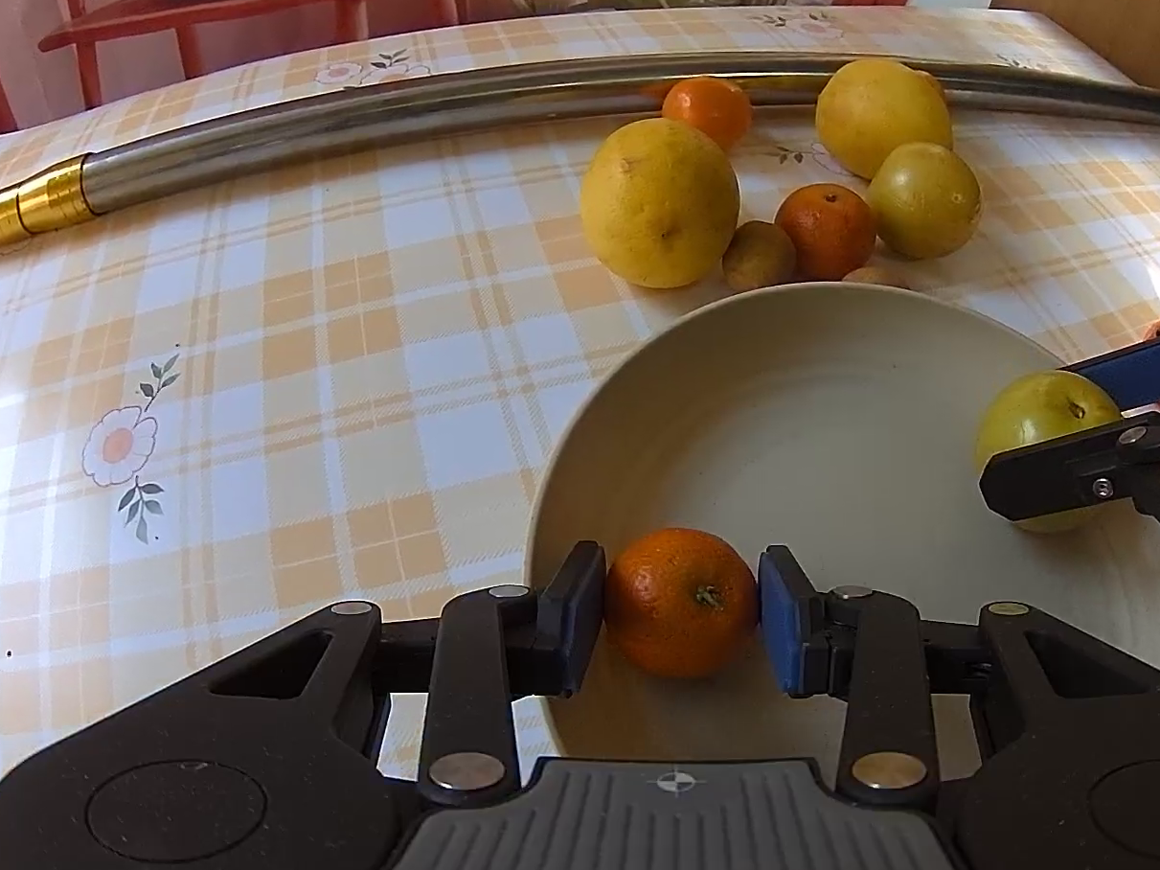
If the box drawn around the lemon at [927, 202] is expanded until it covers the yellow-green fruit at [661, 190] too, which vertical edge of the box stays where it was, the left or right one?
Right
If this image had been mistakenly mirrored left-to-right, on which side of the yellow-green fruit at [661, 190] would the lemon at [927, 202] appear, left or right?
Left
